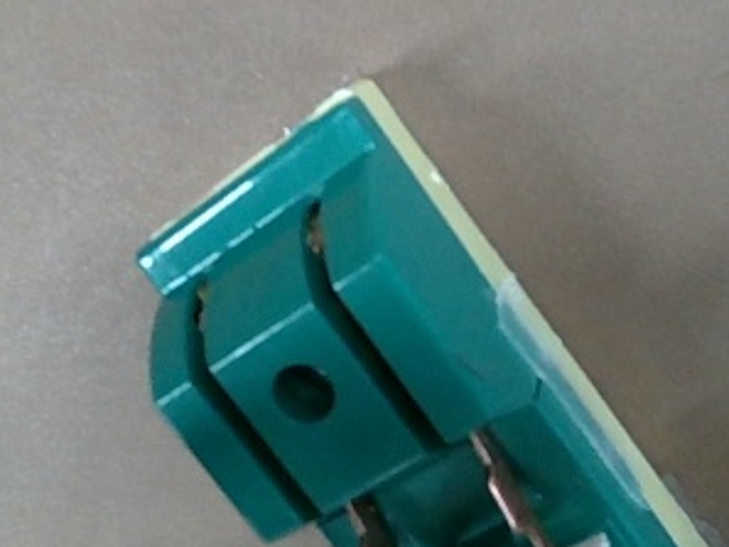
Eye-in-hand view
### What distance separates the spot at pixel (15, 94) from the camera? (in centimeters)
Approx. 17.0 cm.

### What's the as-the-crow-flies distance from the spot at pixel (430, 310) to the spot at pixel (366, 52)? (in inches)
Approx. 2.2 in.

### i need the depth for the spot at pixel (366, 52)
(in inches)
Approx. 6.1 in.

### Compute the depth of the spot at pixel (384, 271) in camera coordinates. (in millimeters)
Approx. 117 mm.

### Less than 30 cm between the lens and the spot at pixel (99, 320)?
Yes.

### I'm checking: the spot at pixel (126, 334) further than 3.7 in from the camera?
Yes.

